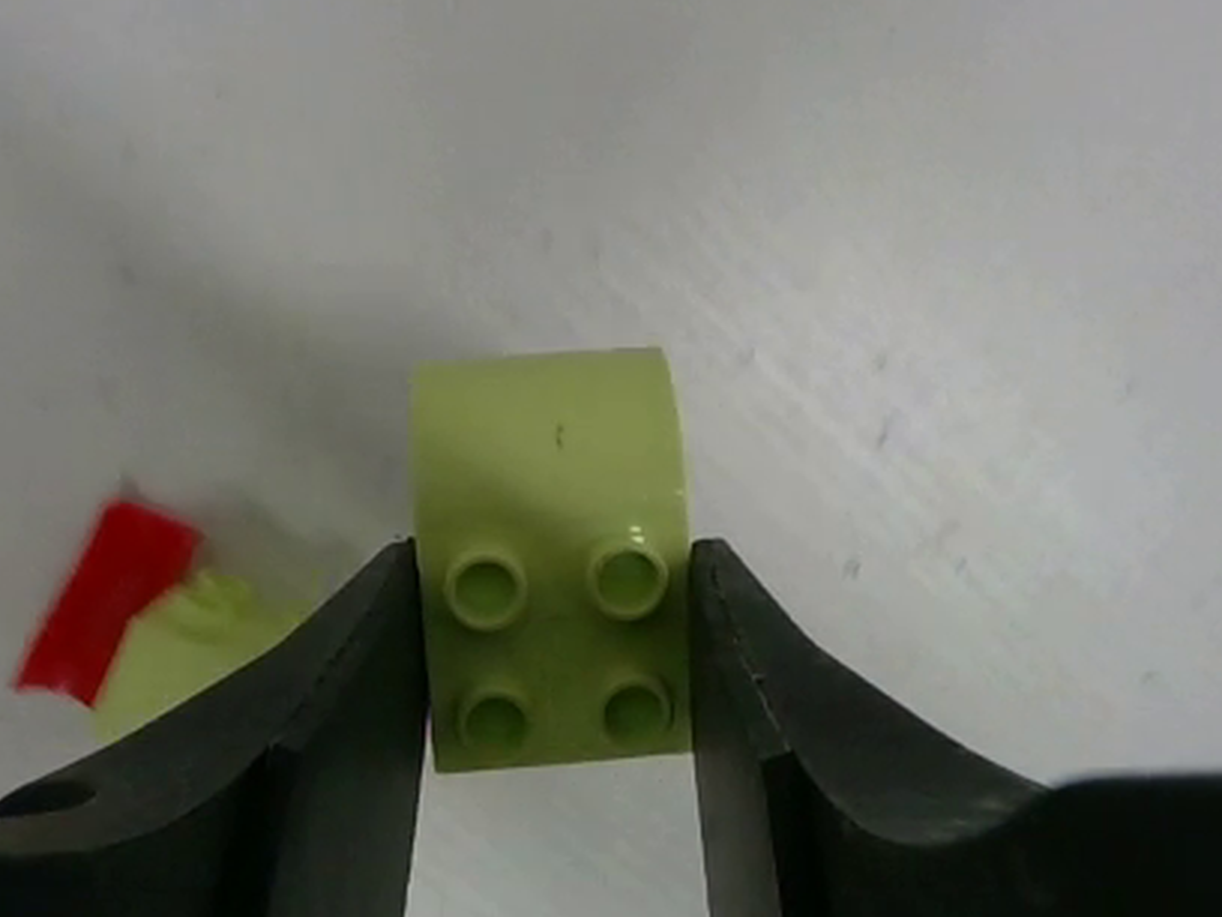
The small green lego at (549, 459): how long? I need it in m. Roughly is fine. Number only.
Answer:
0.05
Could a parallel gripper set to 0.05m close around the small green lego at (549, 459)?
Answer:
Yes
